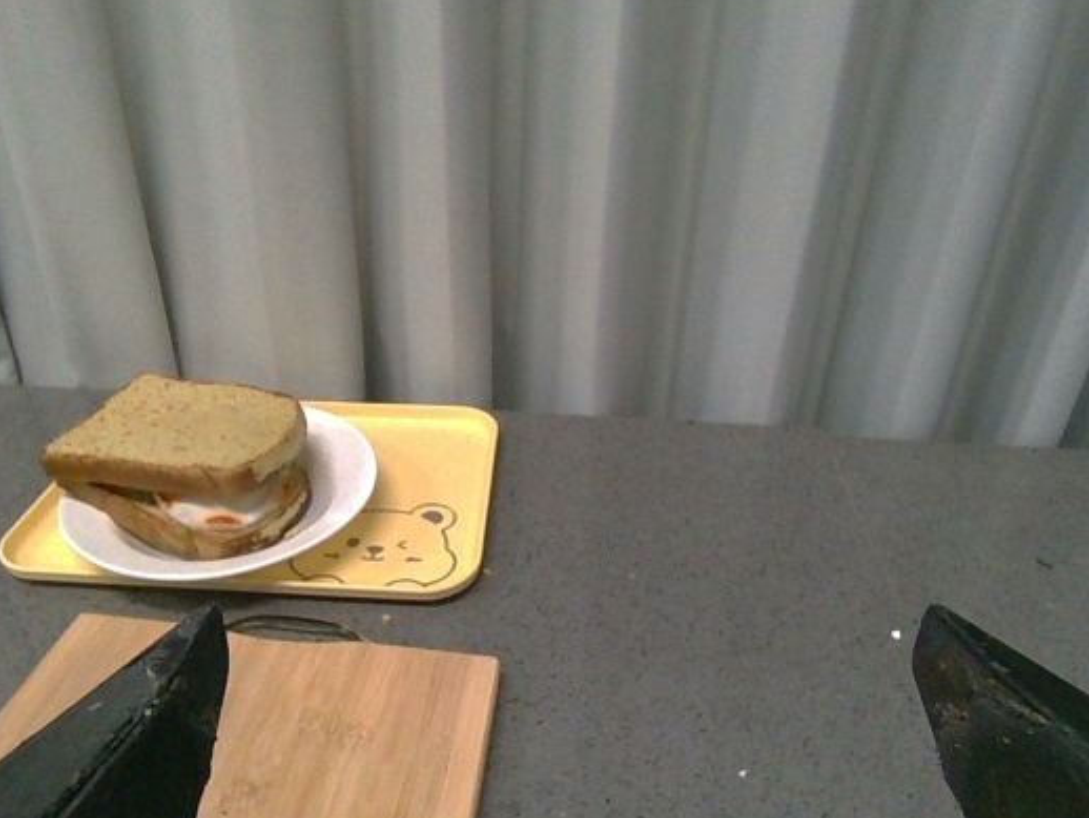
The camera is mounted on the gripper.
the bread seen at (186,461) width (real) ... 16.0 cm
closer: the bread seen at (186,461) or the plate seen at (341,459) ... The bread
